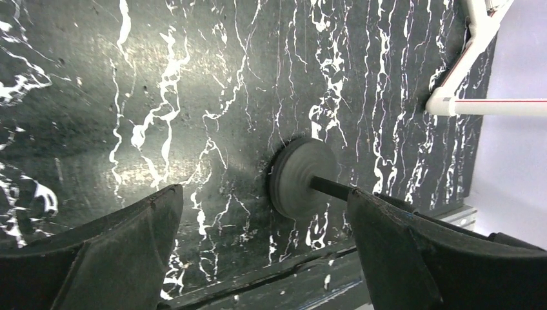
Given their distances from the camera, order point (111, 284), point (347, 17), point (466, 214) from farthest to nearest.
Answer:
point (466, 214) → point (347, 17) → point (111, 284)

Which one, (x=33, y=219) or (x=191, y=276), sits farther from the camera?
(x=191, y=276)

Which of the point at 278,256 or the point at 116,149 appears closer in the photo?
the point at 116,149

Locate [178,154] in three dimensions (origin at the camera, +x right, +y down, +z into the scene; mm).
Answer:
(-92, -4, 285)

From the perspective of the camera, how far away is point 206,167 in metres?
0.30

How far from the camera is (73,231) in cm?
8.4

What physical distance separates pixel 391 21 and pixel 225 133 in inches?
12.48

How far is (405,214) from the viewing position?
0.10 meters

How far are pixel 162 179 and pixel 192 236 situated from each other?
0.246ft

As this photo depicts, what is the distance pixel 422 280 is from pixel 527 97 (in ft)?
2.51

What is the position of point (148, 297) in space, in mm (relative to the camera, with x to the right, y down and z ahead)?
(-47, 54, 108)

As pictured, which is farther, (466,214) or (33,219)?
(466,214)

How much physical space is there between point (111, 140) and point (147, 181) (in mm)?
51

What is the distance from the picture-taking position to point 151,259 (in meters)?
0.11

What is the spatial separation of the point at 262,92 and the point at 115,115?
0.15 m

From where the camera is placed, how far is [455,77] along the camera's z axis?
506 millimetres

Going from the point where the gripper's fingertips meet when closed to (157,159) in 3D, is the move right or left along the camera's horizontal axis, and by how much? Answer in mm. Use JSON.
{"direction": "left", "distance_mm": 108}

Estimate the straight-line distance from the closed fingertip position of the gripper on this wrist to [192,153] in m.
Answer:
0.16

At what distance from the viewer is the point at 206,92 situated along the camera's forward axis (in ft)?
0.95

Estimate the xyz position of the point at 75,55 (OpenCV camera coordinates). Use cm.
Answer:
(-15.7, -8.3, 22.4)

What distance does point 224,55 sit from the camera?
291mm

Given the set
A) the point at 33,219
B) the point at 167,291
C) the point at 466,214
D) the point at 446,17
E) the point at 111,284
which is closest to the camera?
the point at 111,284

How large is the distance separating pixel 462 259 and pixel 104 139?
0.878 ft

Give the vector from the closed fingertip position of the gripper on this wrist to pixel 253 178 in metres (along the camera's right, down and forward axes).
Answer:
(-0.016, 0.008, 0.189)

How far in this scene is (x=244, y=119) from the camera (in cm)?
31.7

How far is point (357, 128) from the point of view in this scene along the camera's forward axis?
0.42 metres

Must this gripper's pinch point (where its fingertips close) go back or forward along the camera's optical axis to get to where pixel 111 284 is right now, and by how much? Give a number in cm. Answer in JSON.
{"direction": "back", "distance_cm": 6.7}
